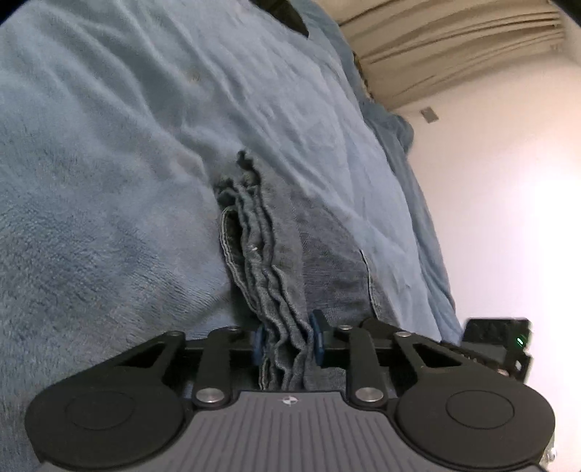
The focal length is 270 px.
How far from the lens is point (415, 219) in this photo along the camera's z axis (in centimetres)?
106.0

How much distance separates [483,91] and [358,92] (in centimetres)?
98.8

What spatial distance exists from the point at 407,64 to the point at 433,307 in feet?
5.248

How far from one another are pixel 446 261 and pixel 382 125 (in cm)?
83.3

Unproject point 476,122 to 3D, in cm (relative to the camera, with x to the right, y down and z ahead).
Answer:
(116.1, -83.8, 125.6)

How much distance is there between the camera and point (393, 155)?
4.009 feet

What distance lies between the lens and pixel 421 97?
1.581 m

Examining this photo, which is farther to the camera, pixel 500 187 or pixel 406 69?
pixel 406 69

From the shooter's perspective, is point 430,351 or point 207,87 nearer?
point 430,351

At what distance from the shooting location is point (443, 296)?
935 millimetres

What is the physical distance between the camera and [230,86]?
0.224m

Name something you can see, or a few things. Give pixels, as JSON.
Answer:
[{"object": "blue blanket", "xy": [109, 182]}, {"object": "jeans", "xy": [287, 269]}]

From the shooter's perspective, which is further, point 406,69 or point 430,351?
point 406,69

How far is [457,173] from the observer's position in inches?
49.03

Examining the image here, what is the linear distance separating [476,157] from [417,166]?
1.235 feet

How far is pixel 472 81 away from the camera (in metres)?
1.359

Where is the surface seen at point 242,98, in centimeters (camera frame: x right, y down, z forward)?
(-5.0, -15.7, 23.6)

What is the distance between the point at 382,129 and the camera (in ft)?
4.374
